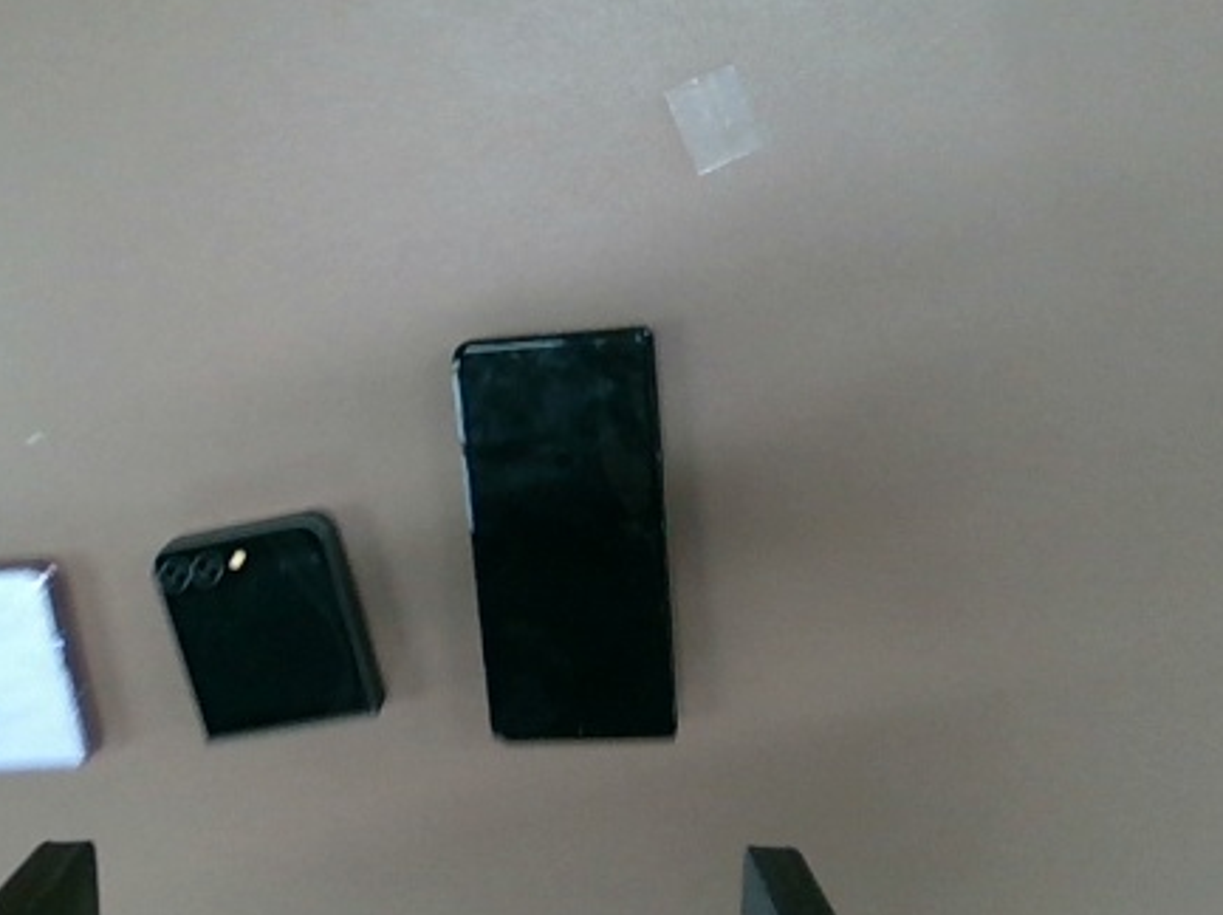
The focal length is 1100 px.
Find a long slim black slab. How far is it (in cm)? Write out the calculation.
Position in the image: (563, 540)
Edge pixels: (474, 544), (665, 532)
Size in the image = √((665 − 474)² + (544 − 532)²) = 191 px
Real size ≈ 6.9 cm
Distance from the camera = focal length × real size ÷ size in the image = 1100 × 6.9 ÷ 191 = 39.7 cm
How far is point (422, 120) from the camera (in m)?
0.377
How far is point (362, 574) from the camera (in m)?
0.427
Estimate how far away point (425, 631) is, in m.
0.430
